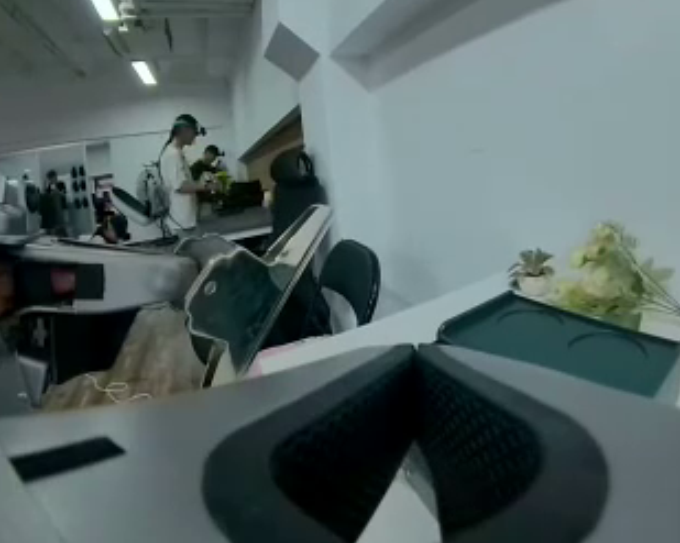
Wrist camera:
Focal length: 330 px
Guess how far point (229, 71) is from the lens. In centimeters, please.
441 centimeters
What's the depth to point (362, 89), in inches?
46 inches
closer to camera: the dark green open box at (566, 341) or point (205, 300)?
point (205, 300)
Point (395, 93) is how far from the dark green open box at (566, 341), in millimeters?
983 millimeters
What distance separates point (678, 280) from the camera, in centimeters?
38 centimeters
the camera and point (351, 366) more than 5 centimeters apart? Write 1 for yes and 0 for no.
1
